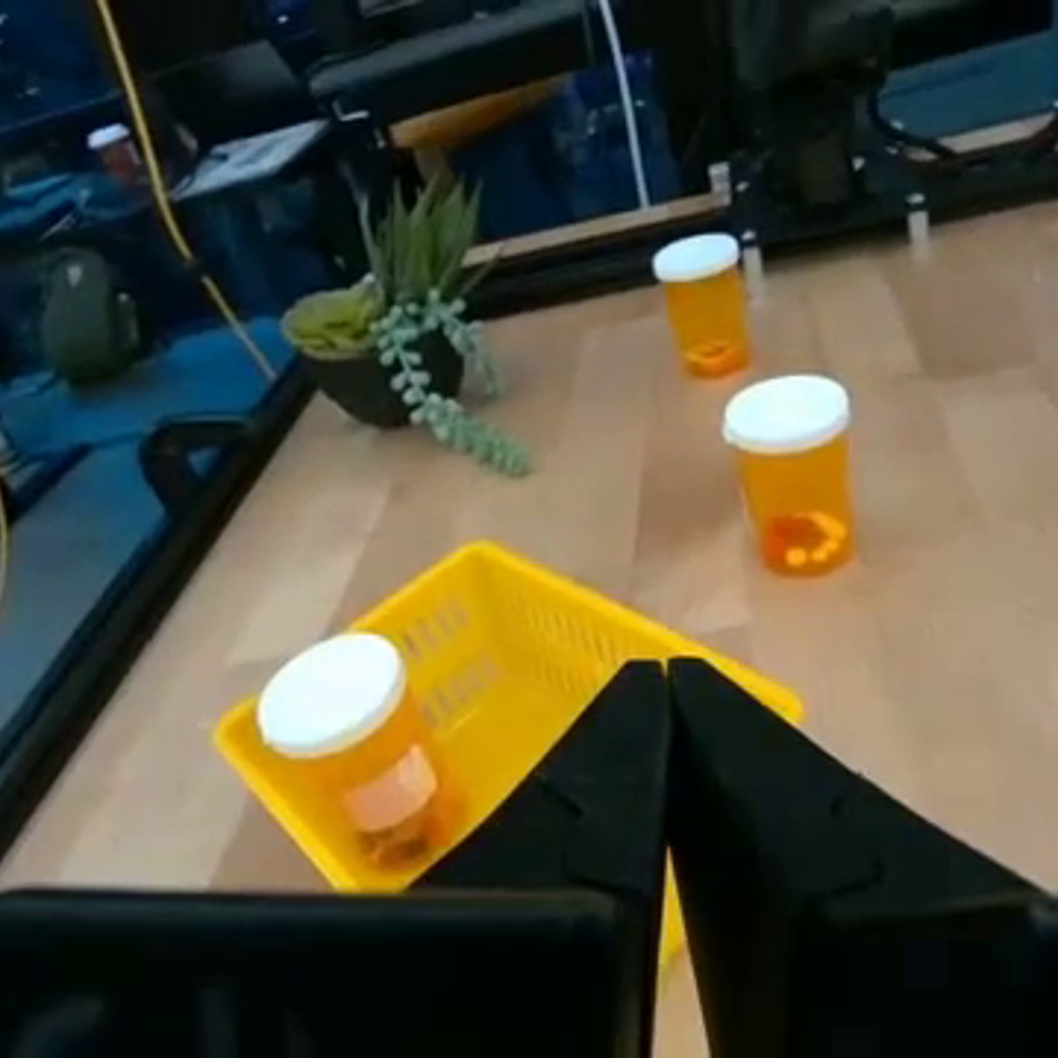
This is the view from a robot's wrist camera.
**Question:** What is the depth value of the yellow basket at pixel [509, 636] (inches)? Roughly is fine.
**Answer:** 14in

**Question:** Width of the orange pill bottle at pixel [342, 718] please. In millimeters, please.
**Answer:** 38mm

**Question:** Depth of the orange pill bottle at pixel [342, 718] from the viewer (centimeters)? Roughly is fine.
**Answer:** 27cm

